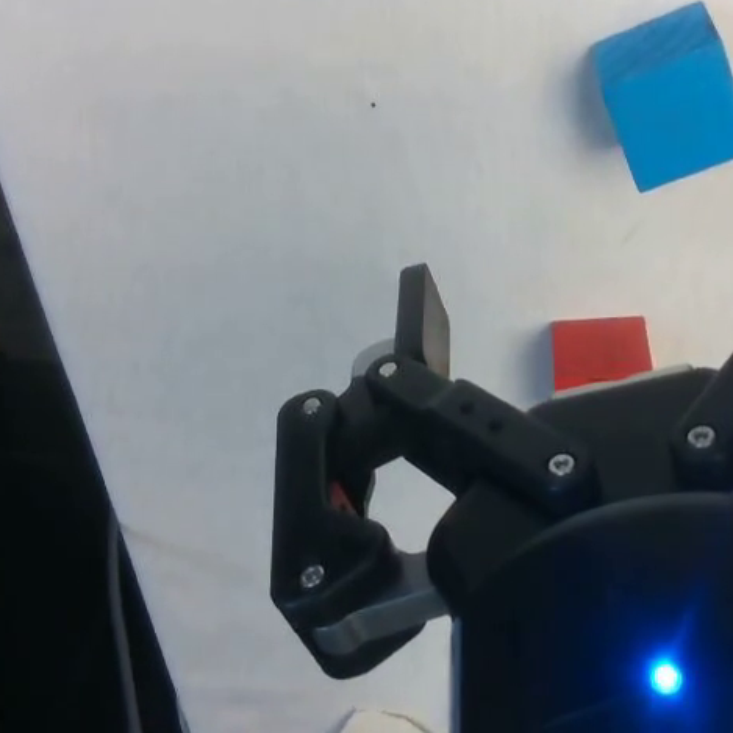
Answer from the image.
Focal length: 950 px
Measure the width of the blue cube at [671, 92] from the image.
about 4.8 centimetres

Figure out whether the red cube at [600, 357] or the blue cube at [671, 92] is nearer the camera.
the blue cube

If you measured straight from the red cube at [600, 357] to the blue cube at [671, 92] with a ruler, what would you get?
about 14.8 centimetres

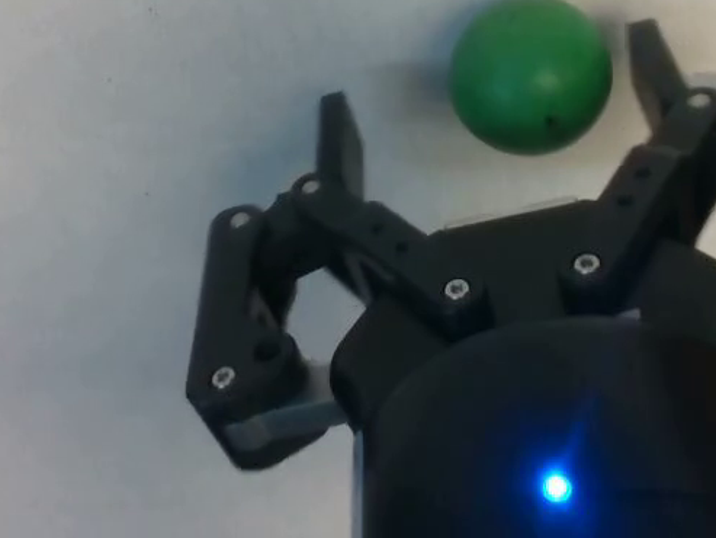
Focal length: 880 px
Measure the width of the green ball at [529, 73] from the image.
about 4.2 centimetres

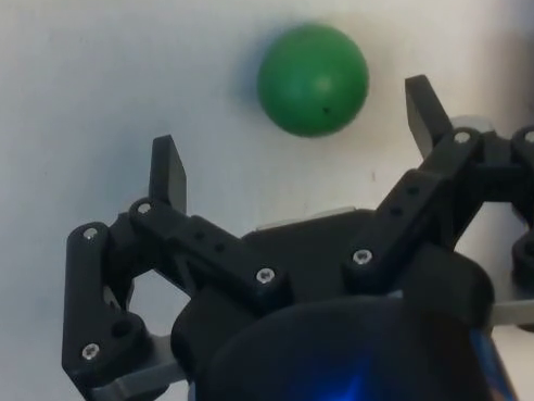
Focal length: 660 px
Measure the width of the ball at [312, 79] from the image.
about 4.3 centimetres

